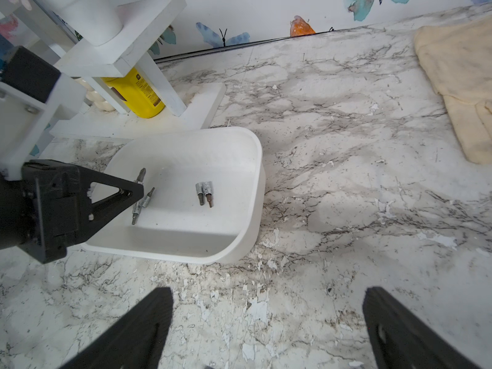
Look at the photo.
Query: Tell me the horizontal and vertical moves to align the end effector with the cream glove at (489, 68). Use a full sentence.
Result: Relative to where the gripper currently aims, the cream glove at (489, 68) lies 11.6 inches right and 3.6 inches up.
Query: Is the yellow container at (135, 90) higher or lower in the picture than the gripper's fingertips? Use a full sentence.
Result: In the picture, the yellow container at (135, 90) appears higher than the gripper's fingertips.
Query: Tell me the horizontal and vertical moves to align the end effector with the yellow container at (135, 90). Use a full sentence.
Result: Relative to where the gripper currently aims, the yellow container at (135, 90) lies 9.0 inches left and 2.4 inches up.
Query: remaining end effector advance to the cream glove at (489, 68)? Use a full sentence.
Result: Along the tool axis, the cream glove at (489, 68) sits beyond the tool tip by 9.6 inches.
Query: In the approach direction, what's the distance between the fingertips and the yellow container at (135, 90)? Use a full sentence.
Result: Along where the gripper points, the separation between its tips and the yellow container at (135, 90) is 13.0 inches.
